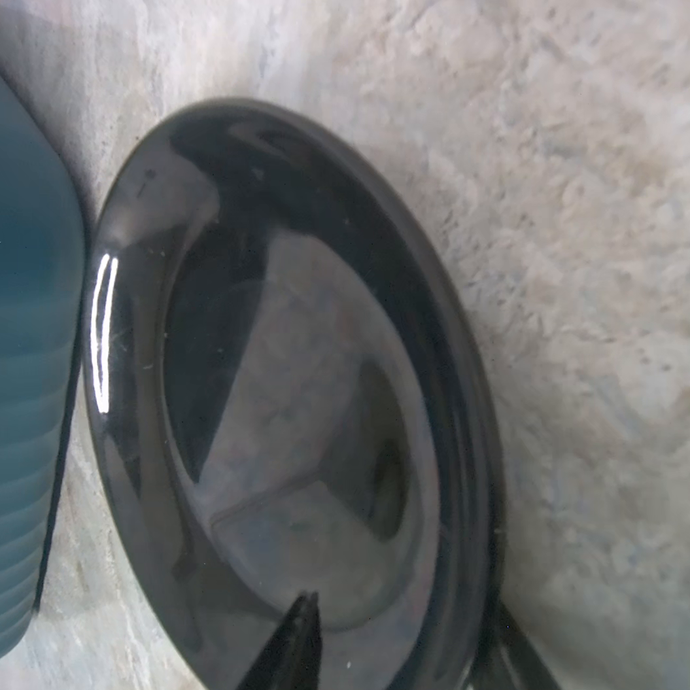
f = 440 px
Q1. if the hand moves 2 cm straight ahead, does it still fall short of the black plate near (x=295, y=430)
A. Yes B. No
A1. A.

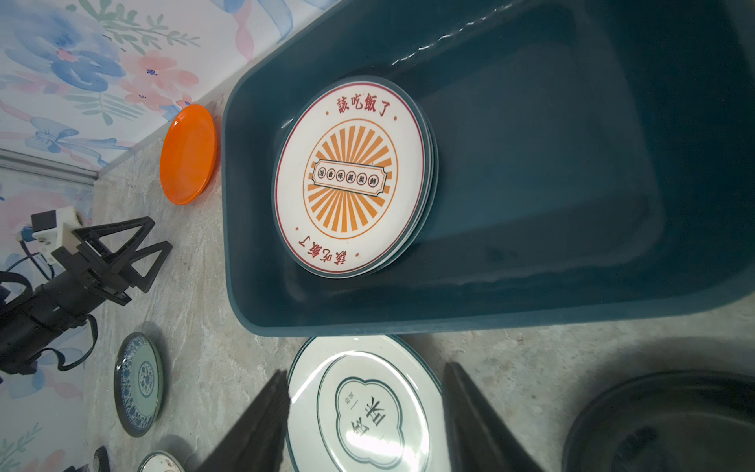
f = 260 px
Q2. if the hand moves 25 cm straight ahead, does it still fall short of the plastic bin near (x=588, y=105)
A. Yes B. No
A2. B.

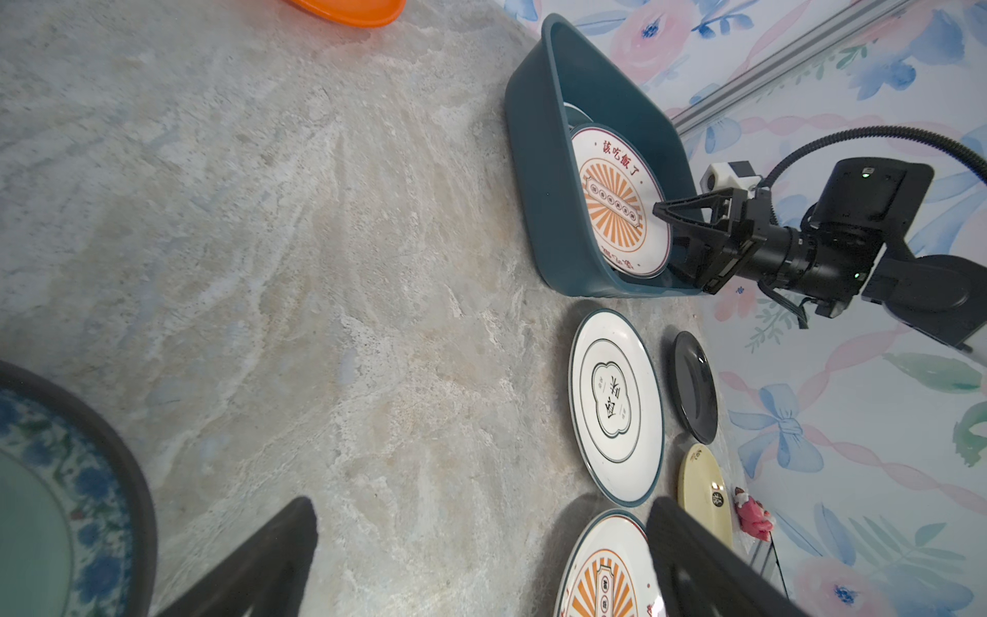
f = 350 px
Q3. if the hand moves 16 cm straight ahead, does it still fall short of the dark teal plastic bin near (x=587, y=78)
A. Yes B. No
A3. A.

